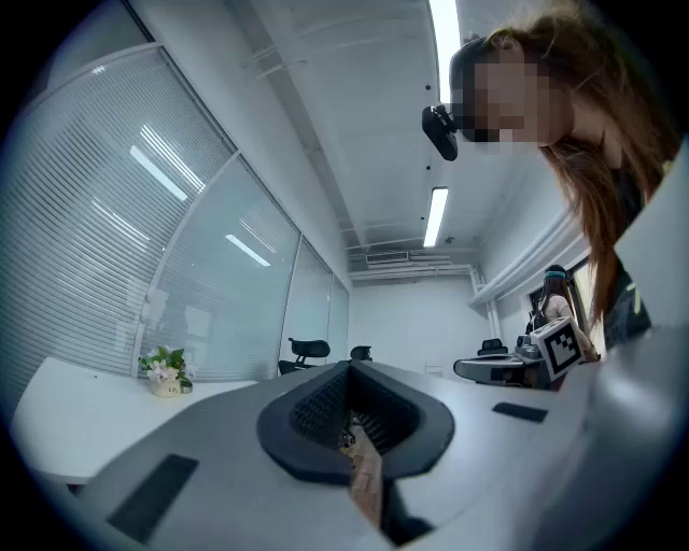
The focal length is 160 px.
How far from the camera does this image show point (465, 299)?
3.16m

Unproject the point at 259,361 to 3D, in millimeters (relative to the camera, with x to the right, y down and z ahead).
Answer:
(-676, 662, 1106)

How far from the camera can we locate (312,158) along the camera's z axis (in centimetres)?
206.3

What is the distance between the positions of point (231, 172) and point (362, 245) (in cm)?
271.7

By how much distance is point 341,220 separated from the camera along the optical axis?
310.7cm

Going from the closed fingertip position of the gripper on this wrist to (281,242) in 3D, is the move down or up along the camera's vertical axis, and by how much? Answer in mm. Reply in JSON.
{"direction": "up", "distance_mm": 390}

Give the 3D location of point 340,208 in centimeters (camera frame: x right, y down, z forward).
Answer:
(-10.0, -126.9, 285.6)

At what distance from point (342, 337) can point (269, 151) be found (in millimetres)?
3058

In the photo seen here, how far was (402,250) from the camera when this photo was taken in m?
3.65

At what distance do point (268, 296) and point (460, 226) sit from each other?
11.411ft

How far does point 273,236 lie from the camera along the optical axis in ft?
4.62

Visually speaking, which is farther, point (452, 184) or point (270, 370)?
point (452, 184)

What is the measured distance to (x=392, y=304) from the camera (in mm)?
3511

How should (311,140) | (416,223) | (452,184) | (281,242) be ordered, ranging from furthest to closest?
(416,223), (452,184), (311,140), (281,242)

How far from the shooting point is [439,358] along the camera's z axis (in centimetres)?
281.5

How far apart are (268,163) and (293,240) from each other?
83.1 cm

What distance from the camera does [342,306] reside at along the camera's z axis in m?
3.17

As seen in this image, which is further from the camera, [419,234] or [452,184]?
[419,234]

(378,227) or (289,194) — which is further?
(378,227)

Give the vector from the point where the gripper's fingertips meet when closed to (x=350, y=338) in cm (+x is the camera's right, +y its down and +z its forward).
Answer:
(8.3, 126.8, 323.9)

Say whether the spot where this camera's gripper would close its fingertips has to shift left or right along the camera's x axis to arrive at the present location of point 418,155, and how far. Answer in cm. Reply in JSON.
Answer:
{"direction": "right", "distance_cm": 97.6}

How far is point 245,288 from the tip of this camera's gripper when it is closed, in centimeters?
122.0

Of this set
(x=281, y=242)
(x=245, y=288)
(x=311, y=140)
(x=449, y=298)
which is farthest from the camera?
(x=449, y=298)

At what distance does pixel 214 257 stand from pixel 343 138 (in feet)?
6.67

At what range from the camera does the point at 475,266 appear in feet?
10.28

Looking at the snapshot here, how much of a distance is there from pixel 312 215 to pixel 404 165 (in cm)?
149.7

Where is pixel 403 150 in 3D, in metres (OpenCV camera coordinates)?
(0.760, -1.697, 1.780)
